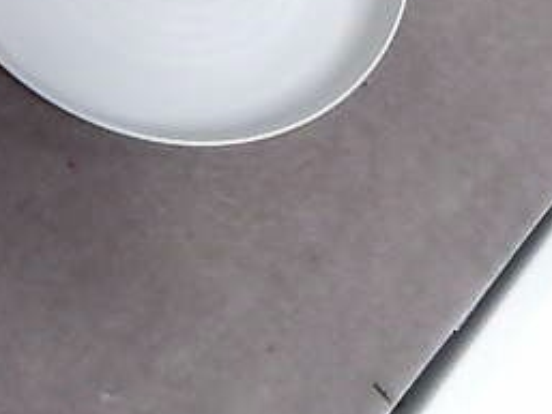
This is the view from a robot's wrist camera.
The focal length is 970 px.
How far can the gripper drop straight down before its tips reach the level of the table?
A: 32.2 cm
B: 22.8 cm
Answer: B: 22.8 cm
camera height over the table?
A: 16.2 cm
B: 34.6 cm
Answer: B: 34.6 cm
